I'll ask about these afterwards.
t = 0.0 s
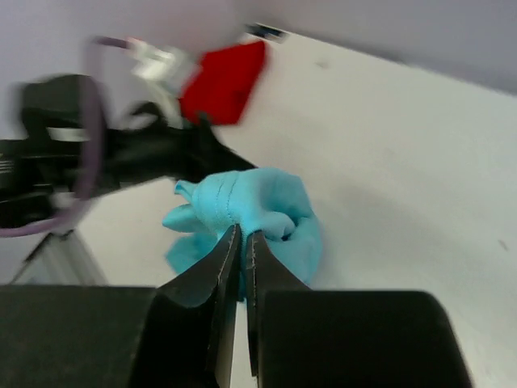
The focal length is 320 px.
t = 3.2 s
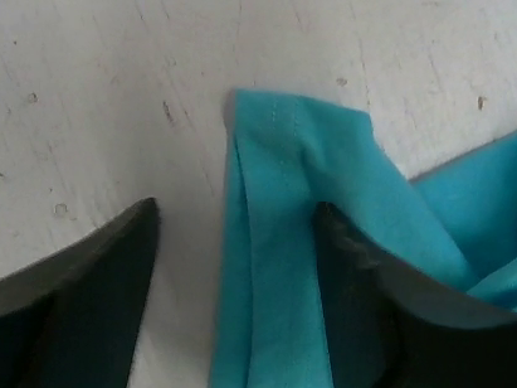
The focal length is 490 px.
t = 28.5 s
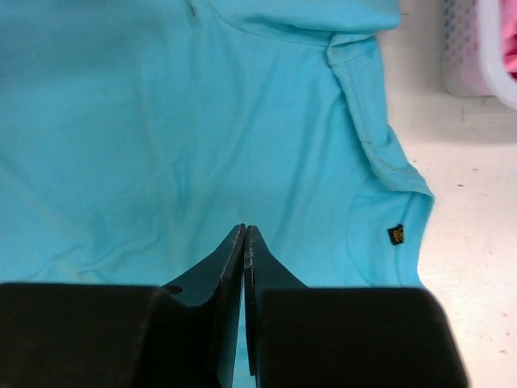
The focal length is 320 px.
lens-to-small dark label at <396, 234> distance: 29.9 cm.
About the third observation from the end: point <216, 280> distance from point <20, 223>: 29.5 cm.
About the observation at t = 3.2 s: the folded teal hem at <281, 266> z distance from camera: 14.7 cm.
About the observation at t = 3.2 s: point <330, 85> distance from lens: 14.4 cm.
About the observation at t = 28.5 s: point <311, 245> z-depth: 30.0 cm.
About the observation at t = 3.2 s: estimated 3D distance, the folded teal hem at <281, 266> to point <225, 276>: 1.7 cm.
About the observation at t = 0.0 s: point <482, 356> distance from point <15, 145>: 55.6 cm.
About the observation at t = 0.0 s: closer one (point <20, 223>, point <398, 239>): Point <20, 223>.
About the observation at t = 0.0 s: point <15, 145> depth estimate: 28.6 cm.
